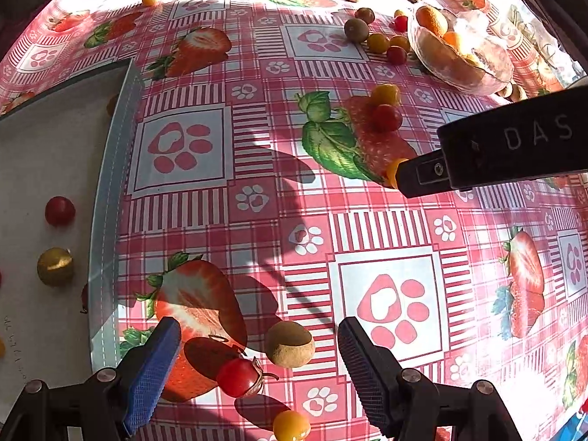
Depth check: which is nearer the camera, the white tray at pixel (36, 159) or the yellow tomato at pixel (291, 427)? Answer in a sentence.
Out of the white tray at pixel (36, 159) and the yellow tomato at pixel (291, 427), closest to the camera is the yellow tomato.
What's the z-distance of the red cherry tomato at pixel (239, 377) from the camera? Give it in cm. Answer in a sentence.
The red cherry tomato at pixel (239, 377) is at a depth of 12.5 cm.
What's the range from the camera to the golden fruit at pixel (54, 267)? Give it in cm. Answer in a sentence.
The golden fruit at pixel (54, 267) sits 13.7 cm from the camera.
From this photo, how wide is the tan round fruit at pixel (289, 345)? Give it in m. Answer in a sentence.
Edge to edge, the tan round fruit at pixel (289, 345) spans 0.025 m.
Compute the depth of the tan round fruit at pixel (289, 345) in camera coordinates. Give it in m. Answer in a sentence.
The tan round fruit at pixel (289, 345) appears at a camera distance of 0.124 m.
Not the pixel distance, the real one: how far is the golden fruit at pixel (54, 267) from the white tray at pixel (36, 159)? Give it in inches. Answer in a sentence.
The vector from the golden fruit at pixel (54, 267) to the white tray at pixel (36, 159) has a length of 5.4 in.
